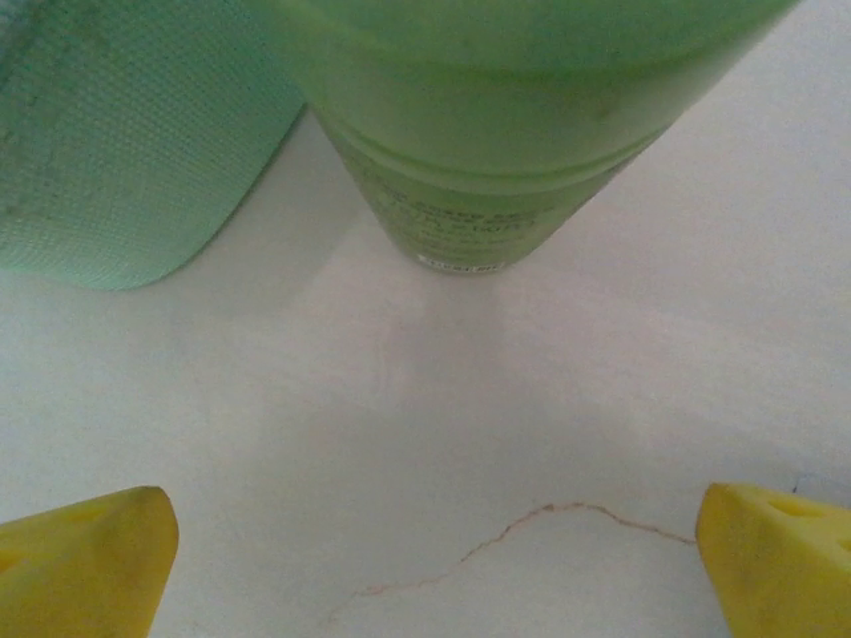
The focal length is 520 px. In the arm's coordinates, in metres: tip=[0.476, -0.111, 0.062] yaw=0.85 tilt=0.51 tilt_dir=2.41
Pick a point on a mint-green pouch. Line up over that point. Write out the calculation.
Mint-green pouch: at (120, 133)
Where the gripper would land: (433, 463)
Offset right in the picture ~ -0.052 m
Offset up in the picture ~ 0.066 m
Picture right, in the arm's axes = (cos(yaw), sin(yaw)) = (cos(0.85), sin(0.85)) = (0.660, 0.751)
Picture up, in the arm's axes = (-sin(yaw), cos(yaw)) = (-0.751, 0.660)
Move = offset right * picture right + offset up * picture up = -0.052 * (0.660, 0.751) + 0.066 * (-0.751, 0.660) = (-0.084, 0.005) m
New position = tip + move = (0.476, -0.111) + (-0.084, 0.005) = (0.392, -0.106) m
Length of the move = sqrt((-0.084)**2 + 0.005**2) = 0.084 m
Lined up to begin with (within 0.02 m)? 0.084 >= 0.02, so no
